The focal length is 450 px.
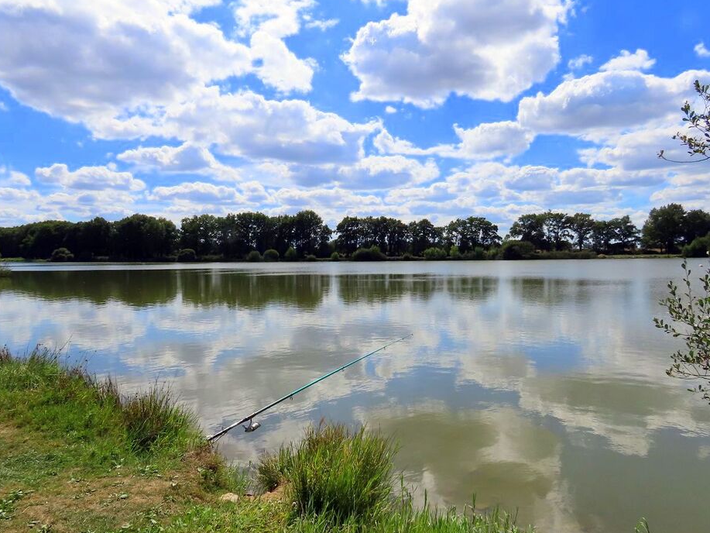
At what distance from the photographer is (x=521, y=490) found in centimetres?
675

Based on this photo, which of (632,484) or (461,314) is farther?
(461,314)

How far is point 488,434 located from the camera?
28.7 ft

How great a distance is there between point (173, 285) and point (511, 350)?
3658cm

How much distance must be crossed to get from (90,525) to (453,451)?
18.6 feet

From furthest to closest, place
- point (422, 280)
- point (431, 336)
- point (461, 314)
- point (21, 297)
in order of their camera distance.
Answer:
point (422, 280) > point (21, 297) > point (461, 314) > point (431, 336)

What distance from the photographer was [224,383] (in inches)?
477

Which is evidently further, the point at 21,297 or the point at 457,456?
the point at 21,297

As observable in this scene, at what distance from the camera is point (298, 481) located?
5.27 metres

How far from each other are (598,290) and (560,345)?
20.8m

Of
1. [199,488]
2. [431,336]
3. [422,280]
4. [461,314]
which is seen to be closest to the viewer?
[199,488]

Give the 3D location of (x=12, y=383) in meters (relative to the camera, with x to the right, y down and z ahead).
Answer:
(-7.19, 2.47, 9.28)

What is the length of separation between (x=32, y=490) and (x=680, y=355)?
22.6 ft

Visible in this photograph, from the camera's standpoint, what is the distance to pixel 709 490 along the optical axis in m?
6.70

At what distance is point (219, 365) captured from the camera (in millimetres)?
13944

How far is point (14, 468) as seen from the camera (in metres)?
5.76

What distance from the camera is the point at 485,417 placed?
963cm

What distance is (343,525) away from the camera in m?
4.72

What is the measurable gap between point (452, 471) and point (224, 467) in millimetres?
3601

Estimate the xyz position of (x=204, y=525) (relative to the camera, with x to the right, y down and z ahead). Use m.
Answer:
(-1.58, 2.73, 4.70)

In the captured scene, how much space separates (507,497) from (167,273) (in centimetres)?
6870

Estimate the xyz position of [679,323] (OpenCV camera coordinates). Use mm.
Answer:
(14785, 2614, 20704)

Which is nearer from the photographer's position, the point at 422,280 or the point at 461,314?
the point at 461,314
